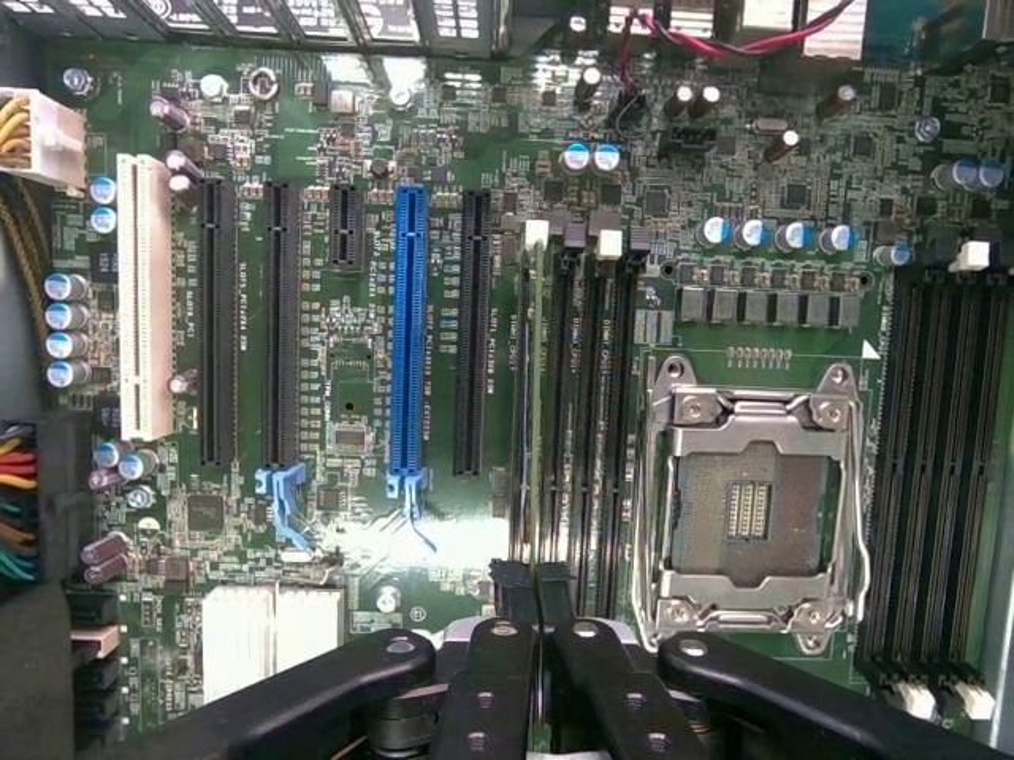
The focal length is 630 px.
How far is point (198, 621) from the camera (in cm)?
21.2
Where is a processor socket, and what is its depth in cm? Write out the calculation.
Position in the image: (748, 510)
Edges: (747, 629), (759, 390)
Apparent span = √((759 - 747)² + (629 - 390)²) = 239 px
Actual span ≈ 8.2 cm
Distance from the camera = focal length × actual span / apparent span = 630 × 8.2 / 239 = 21.6 cm
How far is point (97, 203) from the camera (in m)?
0.196
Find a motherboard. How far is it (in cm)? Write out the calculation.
Position in the image: (414, 323)
Edges: (55, 385), (883, 403)
Apparent span = √((883 - 55)² + (403 - 385)²) = 828 px
Actual span ≈ 27.2 cm
Distance from the camera = focal length × actual span / apparent span = 630 × 27.2 / 828 = 20.7 cm
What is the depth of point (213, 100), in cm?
19.5
